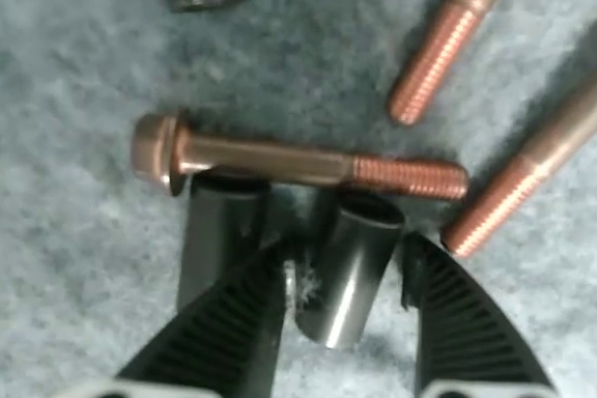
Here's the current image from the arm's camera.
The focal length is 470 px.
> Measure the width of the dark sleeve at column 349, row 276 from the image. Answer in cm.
1.6 cm
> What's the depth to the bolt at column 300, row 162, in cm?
10.2 cm
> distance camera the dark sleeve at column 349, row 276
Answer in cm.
10.4 cm
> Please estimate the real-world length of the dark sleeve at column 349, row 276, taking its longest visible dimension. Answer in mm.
37 mm
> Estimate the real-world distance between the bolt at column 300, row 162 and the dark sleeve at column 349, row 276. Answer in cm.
2.8 cm
